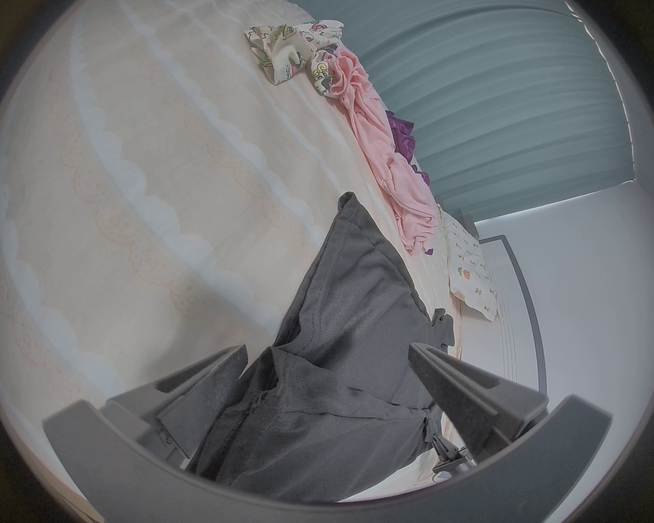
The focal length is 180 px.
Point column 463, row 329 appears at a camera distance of 77.7 centimeters.
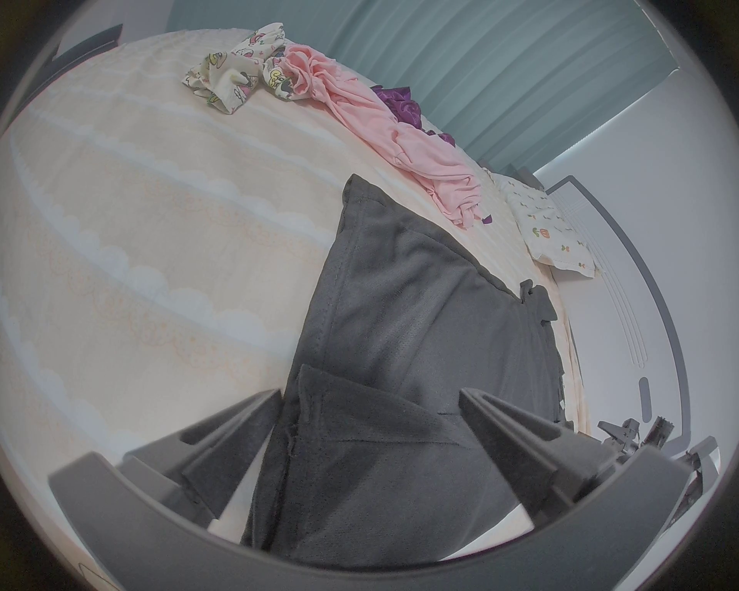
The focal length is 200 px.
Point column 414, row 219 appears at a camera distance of 19.0 centimeters.
